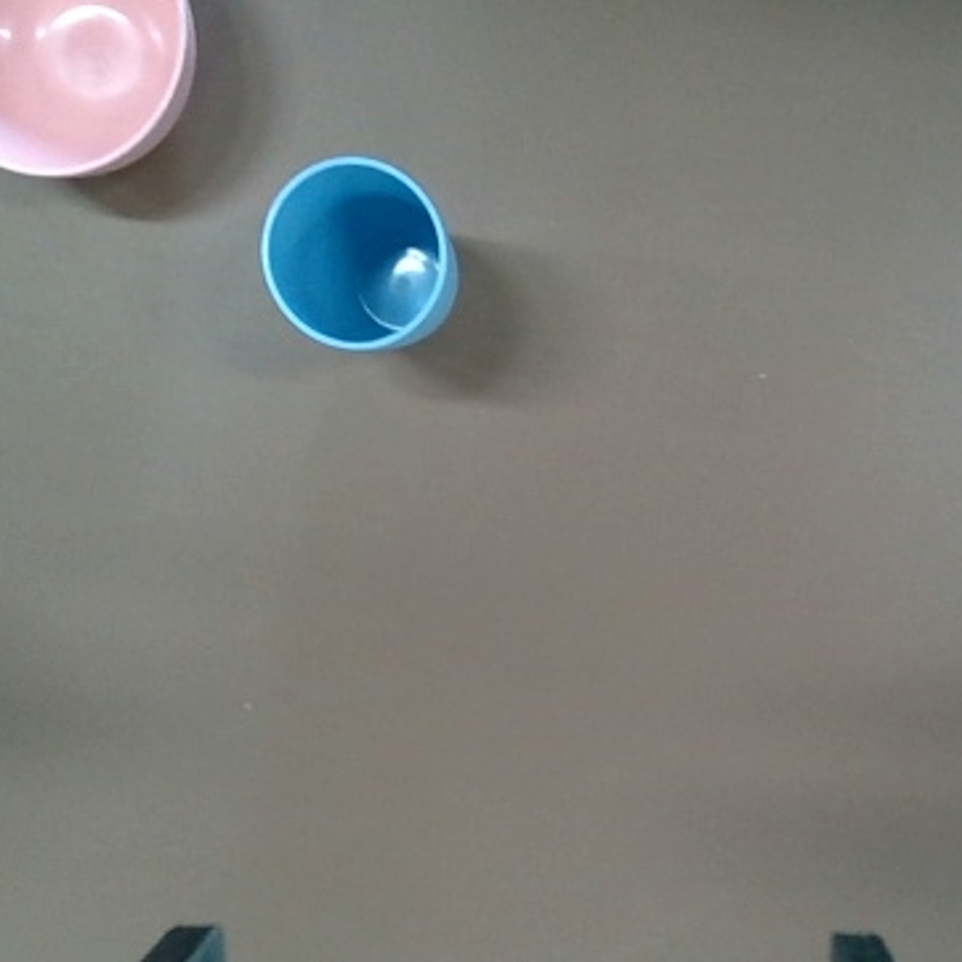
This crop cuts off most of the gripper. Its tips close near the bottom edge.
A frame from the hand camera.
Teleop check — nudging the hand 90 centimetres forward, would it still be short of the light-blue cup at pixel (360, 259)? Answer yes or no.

no

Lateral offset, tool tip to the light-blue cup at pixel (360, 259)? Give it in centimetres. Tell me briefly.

11.1 centimetres to the left, roughly.

